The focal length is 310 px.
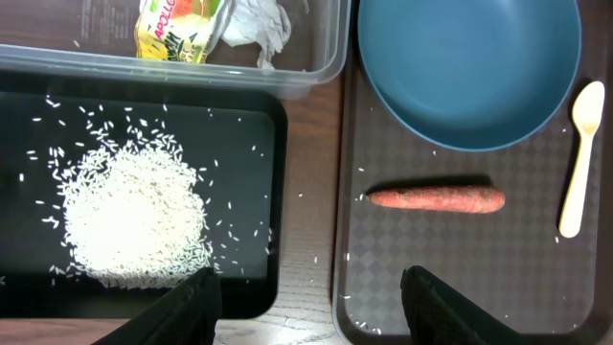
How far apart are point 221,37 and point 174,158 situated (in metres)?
0.115

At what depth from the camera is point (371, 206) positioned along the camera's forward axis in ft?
0.988

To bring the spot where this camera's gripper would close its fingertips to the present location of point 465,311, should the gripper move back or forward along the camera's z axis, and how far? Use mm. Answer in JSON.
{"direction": "back", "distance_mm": 31}

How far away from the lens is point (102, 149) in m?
0.273

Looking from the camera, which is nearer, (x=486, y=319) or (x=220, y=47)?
(x=486, y=319)

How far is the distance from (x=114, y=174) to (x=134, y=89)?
0.077 m

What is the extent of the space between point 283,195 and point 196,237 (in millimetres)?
88

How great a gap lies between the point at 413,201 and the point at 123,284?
0.272 m

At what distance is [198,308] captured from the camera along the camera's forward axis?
7.9 centimetres

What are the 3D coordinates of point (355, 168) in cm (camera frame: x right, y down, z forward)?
(4.5, -0.5, 29.9)

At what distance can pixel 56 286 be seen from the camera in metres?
0.271

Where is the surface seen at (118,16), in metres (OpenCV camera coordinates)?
(-0.169, -0.139, 0.273)

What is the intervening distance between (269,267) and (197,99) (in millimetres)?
167

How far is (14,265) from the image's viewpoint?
0.876 ft

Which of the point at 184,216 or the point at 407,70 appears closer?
the point at 184,216

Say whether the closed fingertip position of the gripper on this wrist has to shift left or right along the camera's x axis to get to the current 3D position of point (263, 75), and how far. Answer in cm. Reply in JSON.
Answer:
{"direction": "left", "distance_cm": 2.8}

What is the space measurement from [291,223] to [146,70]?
6.87 inches

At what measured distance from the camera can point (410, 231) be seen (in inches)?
12.03

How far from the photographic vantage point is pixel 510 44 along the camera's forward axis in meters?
0.309

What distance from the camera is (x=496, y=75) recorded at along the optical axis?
31.1 cm

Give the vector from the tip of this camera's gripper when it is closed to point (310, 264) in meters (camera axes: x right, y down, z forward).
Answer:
(0.003, 0.053, 0.202)

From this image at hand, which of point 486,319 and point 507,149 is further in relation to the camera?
point 507,149

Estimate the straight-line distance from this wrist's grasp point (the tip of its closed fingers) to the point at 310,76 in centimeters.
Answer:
14.1

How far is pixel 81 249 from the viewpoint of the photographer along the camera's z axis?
27.1cm

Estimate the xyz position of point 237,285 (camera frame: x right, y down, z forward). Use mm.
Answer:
(-67, 104, 288)
